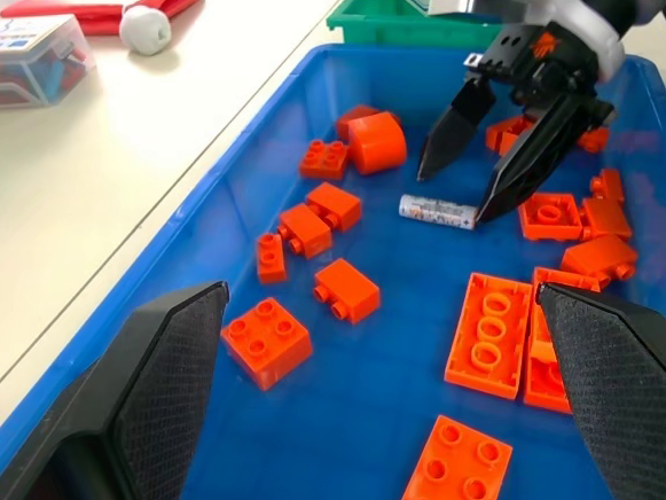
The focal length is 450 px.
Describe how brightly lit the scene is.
Brightly lit
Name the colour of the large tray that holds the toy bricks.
Blue
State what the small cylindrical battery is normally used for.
Powering small electronic devices
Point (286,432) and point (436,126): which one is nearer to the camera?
Point (286,432)
